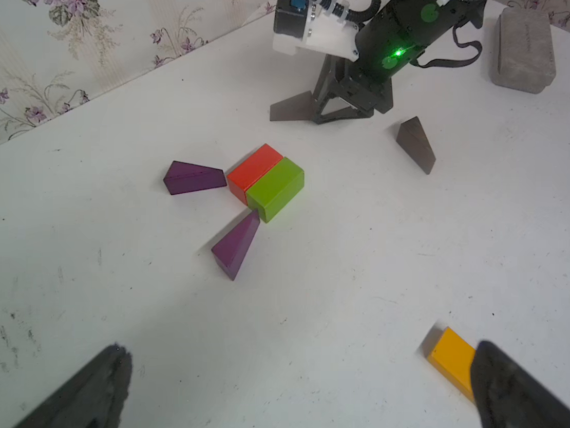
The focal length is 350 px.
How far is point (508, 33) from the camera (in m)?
0.517
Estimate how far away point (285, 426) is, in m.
0.266
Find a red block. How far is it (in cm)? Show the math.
Location: (266, 157)
Opposite edges: (234, 193), (270, 147)
Apparent size = √((270 − 234)² + (193 − 147)²) = 58 px
Real size ≈ 6.3 cm
Depth = focal length × real size ÷ apparent size = 350 × 6.3 ÷ 58 = 38.0 cm
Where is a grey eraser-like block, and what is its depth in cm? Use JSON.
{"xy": [523, 70], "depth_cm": 46.9}
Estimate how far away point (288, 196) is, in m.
0.376
